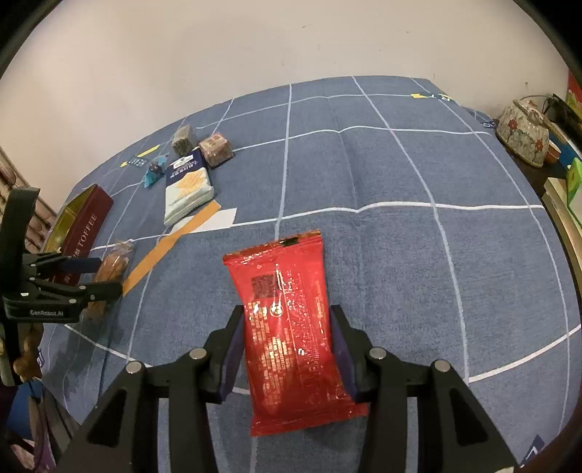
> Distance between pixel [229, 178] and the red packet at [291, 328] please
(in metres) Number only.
0.177
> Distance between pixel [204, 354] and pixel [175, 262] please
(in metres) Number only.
0.128
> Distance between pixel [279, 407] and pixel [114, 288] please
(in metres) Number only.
0.190
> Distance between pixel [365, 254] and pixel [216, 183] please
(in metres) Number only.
0.171
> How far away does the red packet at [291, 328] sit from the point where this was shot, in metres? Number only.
0.108
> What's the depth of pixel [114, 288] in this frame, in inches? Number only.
6.8
